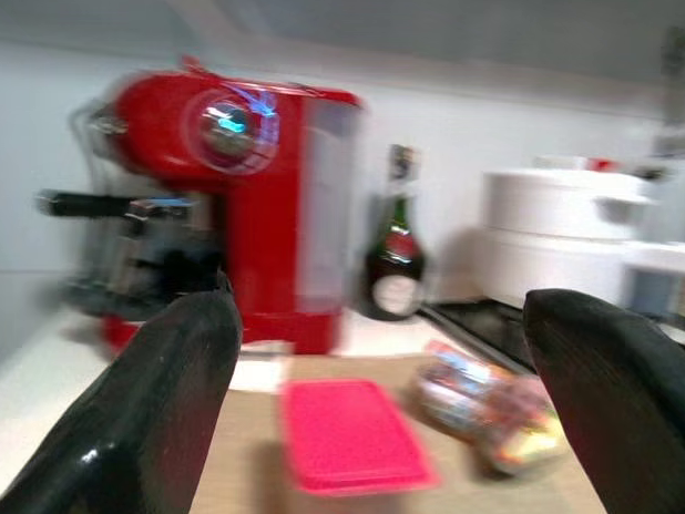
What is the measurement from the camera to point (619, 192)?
50.8 centimetres

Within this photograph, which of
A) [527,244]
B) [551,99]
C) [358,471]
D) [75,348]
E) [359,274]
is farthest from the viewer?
[551,99]

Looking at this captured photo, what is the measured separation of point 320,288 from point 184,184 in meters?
0.169

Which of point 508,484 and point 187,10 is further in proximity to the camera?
point 187,10

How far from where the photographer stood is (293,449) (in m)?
0.207

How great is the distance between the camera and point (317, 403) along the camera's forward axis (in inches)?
9.77

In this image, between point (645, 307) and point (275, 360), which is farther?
point (645, 307)

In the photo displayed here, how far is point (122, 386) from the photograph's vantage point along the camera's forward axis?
2.39 inches

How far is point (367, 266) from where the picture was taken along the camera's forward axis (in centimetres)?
61.9

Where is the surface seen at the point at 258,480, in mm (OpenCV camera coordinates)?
(-52, 139, 277)

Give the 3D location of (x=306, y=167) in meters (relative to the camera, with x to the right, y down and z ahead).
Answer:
(-0.035, -0.087, 0.437)

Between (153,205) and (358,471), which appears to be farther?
(153,205)

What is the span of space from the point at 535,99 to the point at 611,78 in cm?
16.1

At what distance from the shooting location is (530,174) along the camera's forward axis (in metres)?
0.536

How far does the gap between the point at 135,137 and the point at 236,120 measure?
0.088m

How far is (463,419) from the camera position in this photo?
1.065 feet

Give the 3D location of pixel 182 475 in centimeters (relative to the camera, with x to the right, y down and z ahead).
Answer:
(-2.5, 3.4, 6.9)

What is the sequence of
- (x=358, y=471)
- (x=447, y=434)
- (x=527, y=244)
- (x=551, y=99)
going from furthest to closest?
(x=551, y=99) → (x=527, y=244) → (x=447, y=434) → (x=358, y=471)

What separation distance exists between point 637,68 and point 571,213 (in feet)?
1.689

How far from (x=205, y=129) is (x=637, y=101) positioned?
826 millimetres

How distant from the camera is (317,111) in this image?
1.405 feet

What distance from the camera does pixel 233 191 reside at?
0.426m

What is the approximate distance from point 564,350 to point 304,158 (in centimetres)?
37.7
